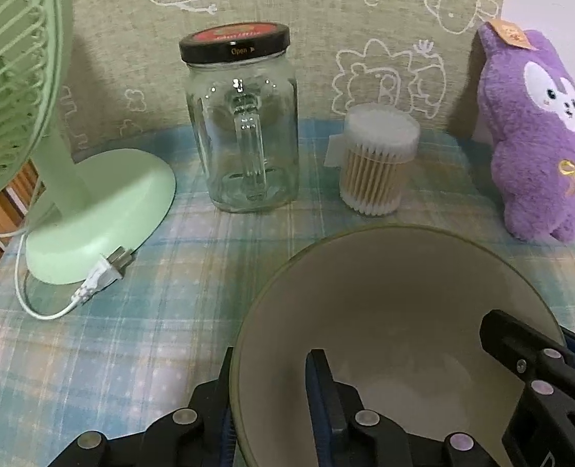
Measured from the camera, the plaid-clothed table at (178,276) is 22 centimetres away.
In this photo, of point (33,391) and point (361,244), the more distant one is point (33,391).
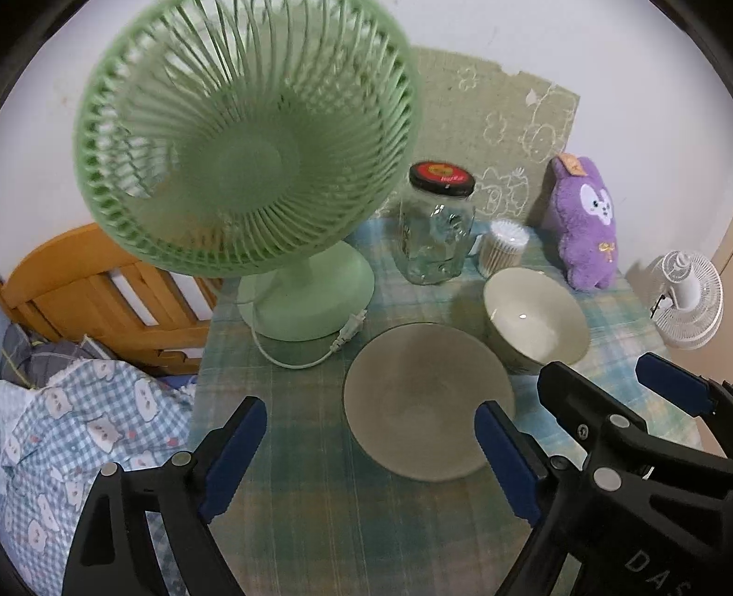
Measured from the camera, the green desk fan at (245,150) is 11 centimetres away.
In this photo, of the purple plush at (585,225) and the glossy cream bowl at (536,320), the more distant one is the purple plush.
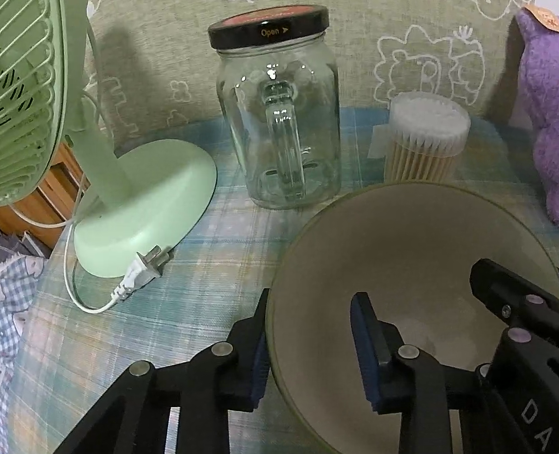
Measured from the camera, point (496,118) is 24 centimetres away.
